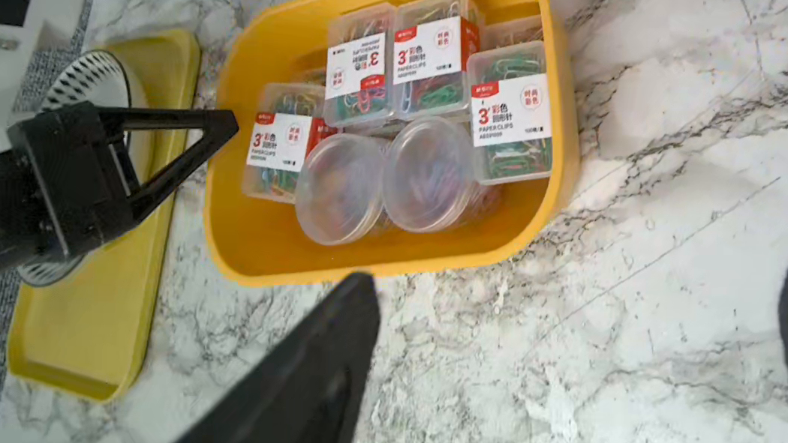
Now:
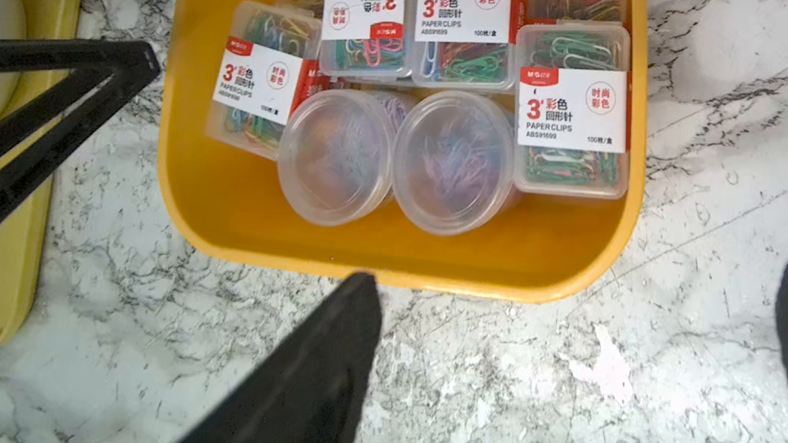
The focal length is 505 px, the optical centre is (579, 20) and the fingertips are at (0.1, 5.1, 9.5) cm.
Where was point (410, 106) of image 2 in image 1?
[394, 137]
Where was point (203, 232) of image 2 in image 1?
[239, 270]
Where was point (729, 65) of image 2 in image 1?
[643, 124]
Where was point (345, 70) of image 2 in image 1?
[345, 120]
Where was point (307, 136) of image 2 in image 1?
[317, 177]
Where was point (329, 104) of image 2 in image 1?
[333, 146]
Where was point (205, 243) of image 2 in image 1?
[240, 276]
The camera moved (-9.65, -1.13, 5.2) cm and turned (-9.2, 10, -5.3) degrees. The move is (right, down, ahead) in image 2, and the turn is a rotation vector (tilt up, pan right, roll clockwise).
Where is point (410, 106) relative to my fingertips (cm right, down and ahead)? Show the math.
Match in image 1: (394, 137)
Lens distortion: small
With the camera's turn undone = (394, 137) rotated by (9.2, -10, 5.3) degrees = (284, 37)
Parallax in x = 284 - 410 = -126 px
Pixels from centre = 284 - 579 = -295 px
Depth = (focal length * move right - pixels from centre * move ahead) / parallax = (505 * (-9.65) - (-295) * 5.2) / (-126) = (-4873.25 - (-1534)) / (-126) = -3339.25 / (-126) = 26.5 cm
Right of the camera: about -8.9 cm
Down from the camera: about 4.2 cm
Offset = (right, down, depth) - fingertips = (-8.9, 4.2, 26.5) - (0.1, 5.1, 9.5) = (-9.0, -0.9, 17.0) cm
Between the fingers? no
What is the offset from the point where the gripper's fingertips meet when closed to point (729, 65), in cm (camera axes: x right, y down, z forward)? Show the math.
Match in image 1: (643, 124)
Lens distortion: small
With the camera's turn undone = (643, 124) rotated by (9.2, -10, 5.3) degrees = (548, 42)
Parallax in x = 548 - 729 = -181 px
Pixels from centre = 548 - 579 = -31 px
Depth = (focal length * move right - pixels from centre * move ahead) / parallax = (505 * (-9.65) - (-31) * 5.2) / (-181) = (-4873.25 - (-161.2)) / (-181) = -4712.05 / (-181) = 26.0 cm
Right of the camera = (x - centre x) * depth / focal length = (729 - 579) * 26.0 / 505 = 7.7 cm
Down from the camera = (y - centre y) * depth / focal length = (65 - 20) * 26.0 / 505 = 2.3 cm
Offset = (right, down, depth) - fingertips = (7.7, 2.3, 26.0) - (0.1, 5.1, 9.5) = (7.6, -2.8, 16.5) cm
Between the fingers? no
